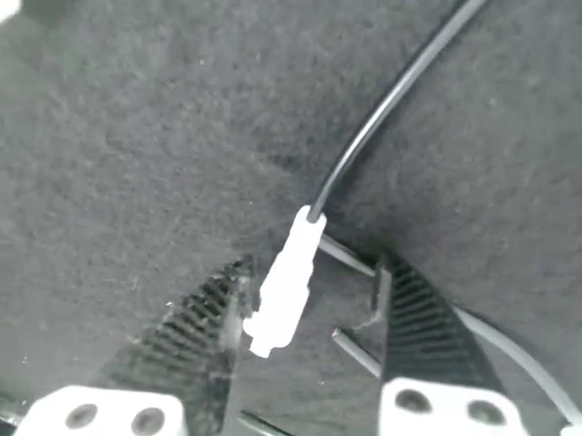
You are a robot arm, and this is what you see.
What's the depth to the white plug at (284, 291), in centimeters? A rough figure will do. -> 11 centimeters
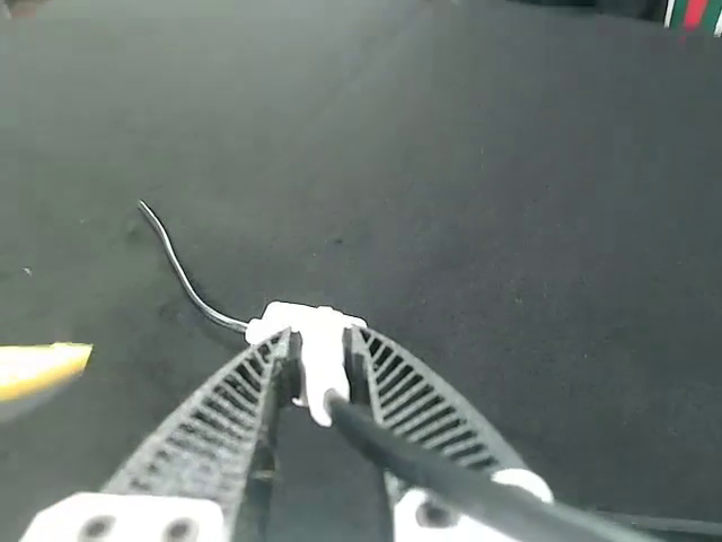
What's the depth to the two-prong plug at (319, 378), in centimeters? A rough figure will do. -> 12 centimeters
